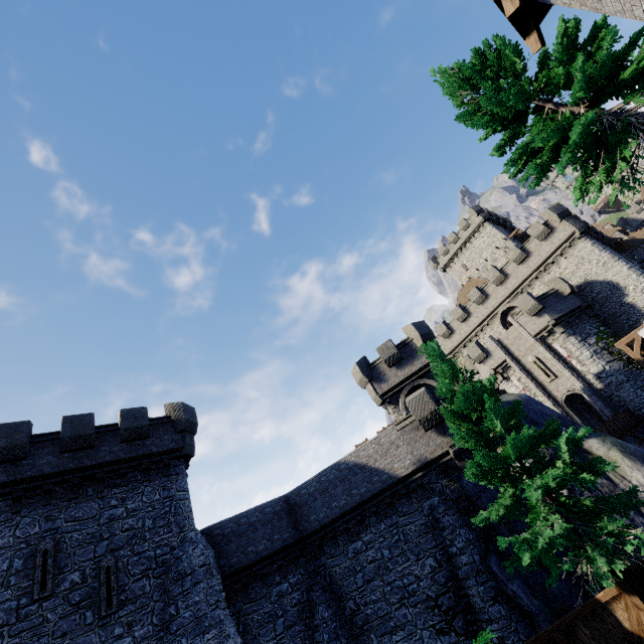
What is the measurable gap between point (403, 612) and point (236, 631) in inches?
311

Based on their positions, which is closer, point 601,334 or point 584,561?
point 584,561

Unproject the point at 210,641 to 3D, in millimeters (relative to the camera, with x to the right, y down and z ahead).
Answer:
(-4597, 13208, 13312)

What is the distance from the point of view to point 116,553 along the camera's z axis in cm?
1443

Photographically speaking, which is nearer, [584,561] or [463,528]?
[584,561]

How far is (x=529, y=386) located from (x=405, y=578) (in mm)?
22220

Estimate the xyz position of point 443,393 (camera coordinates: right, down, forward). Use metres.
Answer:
(5.11, 3.03, 13.56)

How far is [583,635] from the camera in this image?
9289 mm

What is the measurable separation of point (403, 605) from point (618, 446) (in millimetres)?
12765

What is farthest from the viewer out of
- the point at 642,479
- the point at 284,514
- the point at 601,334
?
the point at 601,334

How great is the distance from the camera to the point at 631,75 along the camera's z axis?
9695 millimetres

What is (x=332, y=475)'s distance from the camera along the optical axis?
1939 centimetres

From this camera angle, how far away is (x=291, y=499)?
2006 centimetres

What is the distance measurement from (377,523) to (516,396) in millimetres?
11683

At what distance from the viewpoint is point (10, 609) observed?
39.6 ft

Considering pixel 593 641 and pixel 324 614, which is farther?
pixel 324 614

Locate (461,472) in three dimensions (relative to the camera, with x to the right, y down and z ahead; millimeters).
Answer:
(7182, 7752, 16594)

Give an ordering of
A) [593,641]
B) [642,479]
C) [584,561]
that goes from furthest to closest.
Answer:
[642,479] > [584,561] > [593,641]

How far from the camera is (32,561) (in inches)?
518

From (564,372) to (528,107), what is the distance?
24.1 meters

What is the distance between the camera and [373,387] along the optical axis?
24516 mm

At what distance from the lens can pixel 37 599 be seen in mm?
12469

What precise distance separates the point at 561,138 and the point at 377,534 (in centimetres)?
1986
